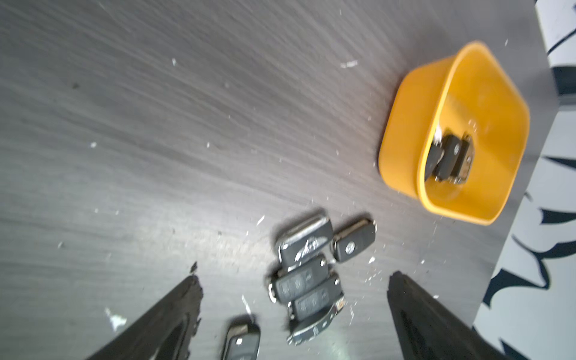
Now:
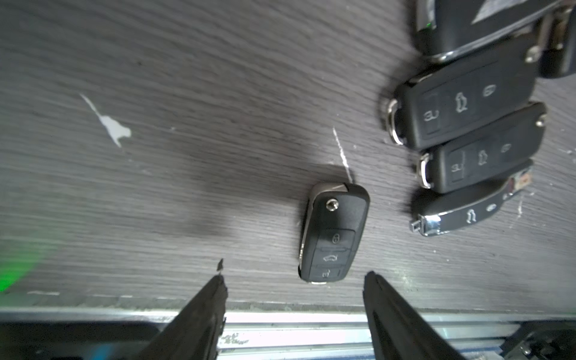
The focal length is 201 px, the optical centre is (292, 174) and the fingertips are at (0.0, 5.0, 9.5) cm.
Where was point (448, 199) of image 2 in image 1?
[303, 323]
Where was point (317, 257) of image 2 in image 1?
out of view
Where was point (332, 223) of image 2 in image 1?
[239, 351]
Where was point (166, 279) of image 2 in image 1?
out of view
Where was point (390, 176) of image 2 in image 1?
[274, 312]
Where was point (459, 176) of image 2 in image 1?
[306, 311]
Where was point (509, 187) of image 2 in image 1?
[333, 310]
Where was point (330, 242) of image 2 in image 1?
out of view
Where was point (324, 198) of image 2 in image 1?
[234, 339]
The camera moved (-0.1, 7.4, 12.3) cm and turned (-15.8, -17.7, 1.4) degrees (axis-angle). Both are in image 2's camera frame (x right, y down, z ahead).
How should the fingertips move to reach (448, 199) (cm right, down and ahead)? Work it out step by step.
Match in image 1: (303, 323)
Lens distortion: small
With the camera's turn undone = (303, 323) rotated by (15.8, 17.7, -1.4) degrees = (365, 255)
Shift in x = 365 - 448 = -83 px
Pixels from centre = 365 - 292 = 73 px
Depth = (focal length * move right - pixels from centre * move ahead) / shift = (201 * (-0.1) - 73 * 12.3) / (-83) = (-20.1 - 897.9) / (-83) = -918 / (-83) = 11.1 cm
Right of the camera = (x - centre x) * depth / focal length = (448 - 292) * 11.1 / 201 = 8.6 cm
Down from the camera = (y - centre y) * depth / focal length = (199 - 174) * 11.1 / 201 = 1.4 cm
From the fingertips = (right, down, depth) - fingertips = (8.6, 1.4, 11.1) - (0.0, 5.0, 9.5) = (8.6, -3.6, 1.6) cm
Between the fingers? no
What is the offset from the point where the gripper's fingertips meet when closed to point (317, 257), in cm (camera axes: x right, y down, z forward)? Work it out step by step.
Match in image 1: out of view, so can't triangulate
Depth by eye: about 11.0 cm
Right of the camera: about 1.4 cm
Down from the camera: about 4.3 cm
From the fingertips = (right, down, depth) - fingertips = (1.4, 4.3, 11.0) - (0.0, 5.0, 9.5) = (1.4, -0.7, 1.5) cm
Between the fingers? no
